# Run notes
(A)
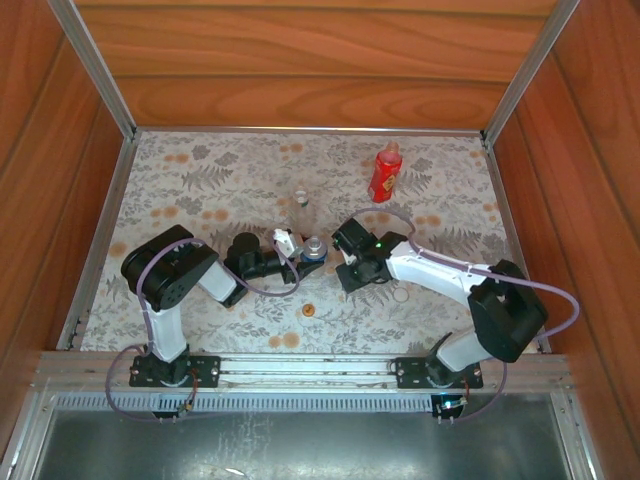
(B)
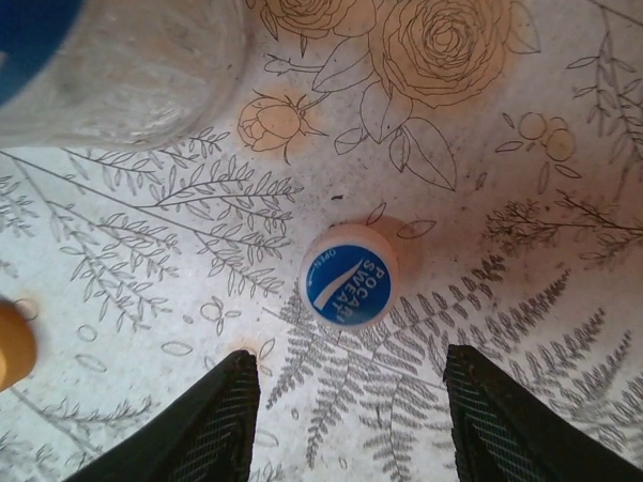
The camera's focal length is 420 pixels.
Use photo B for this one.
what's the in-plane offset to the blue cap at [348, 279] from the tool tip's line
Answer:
0.0 inches to the left; 0.2 inches up.
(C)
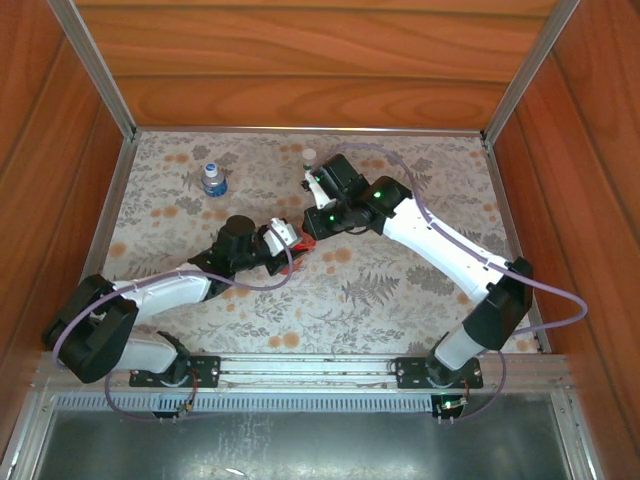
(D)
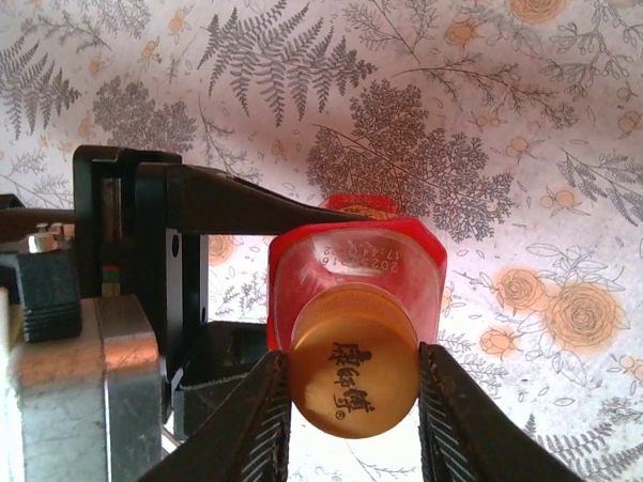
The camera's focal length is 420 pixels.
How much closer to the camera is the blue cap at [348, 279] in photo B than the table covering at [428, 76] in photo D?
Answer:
7.3 inches.
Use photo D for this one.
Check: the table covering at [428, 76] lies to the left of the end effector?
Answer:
No.
